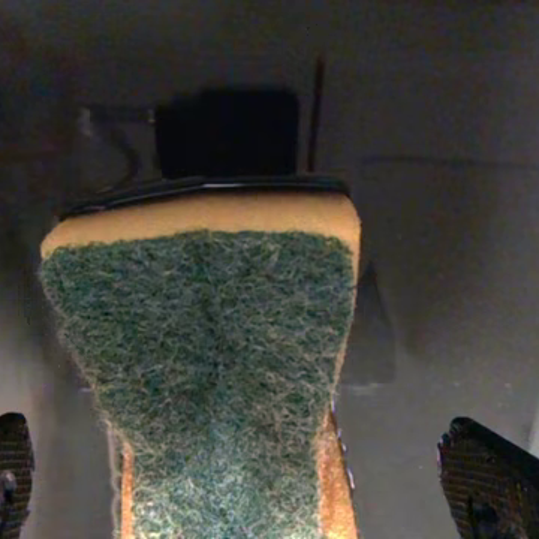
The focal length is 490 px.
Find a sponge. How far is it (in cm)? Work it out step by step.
Position in the image: (198, 283)
Edge pixels: (80, 366), (339, 366)
Apparent size = 339 - 80 = 259 px
Real size: about 4.2 cm
Depth = focal length * real size / apparent size = 490 * 4.2 / 259 = 7.9 cm
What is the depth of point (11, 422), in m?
0.089
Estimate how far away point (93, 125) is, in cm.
9.5
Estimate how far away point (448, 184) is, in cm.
10.1
